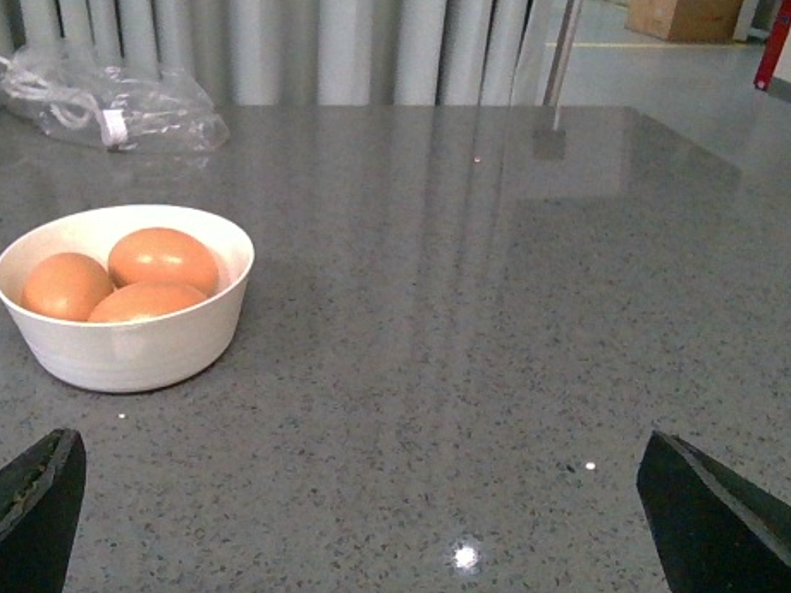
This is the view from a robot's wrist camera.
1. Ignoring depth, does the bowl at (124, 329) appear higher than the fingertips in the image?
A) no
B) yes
B) yes
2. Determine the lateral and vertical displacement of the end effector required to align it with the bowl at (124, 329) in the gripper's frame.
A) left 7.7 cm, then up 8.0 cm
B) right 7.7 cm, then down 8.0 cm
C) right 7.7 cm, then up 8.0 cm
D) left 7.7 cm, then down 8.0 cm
D) left 7.7 cm, then down 8.0 cm
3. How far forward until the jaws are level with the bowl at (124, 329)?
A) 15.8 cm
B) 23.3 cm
A) 15.8 cm
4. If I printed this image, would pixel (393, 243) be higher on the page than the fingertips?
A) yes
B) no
A) yes
